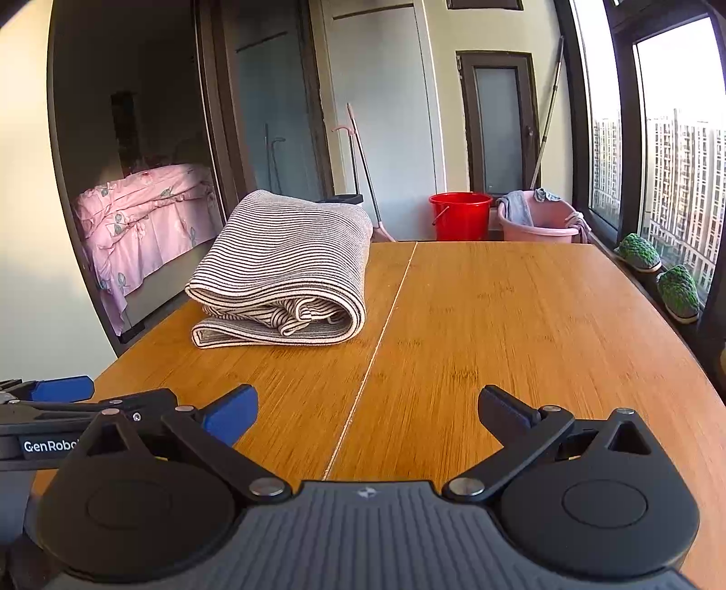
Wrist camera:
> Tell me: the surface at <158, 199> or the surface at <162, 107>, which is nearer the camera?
I'd say the surface at <158, 199>.
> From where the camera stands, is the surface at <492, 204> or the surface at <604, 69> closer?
Looks like the surface at <604, 69>.
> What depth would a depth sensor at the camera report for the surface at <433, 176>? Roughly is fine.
The depth is 1.8 m.
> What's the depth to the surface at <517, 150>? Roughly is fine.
Around 1.7 m.
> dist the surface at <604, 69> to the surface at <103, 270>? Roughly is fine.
About 2.4 m apart.
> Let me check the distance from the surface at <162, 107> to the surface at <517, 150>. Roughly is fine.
About 3.1 m.
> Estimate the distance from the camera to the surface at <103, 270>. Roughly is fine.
1.1 m, roughly.
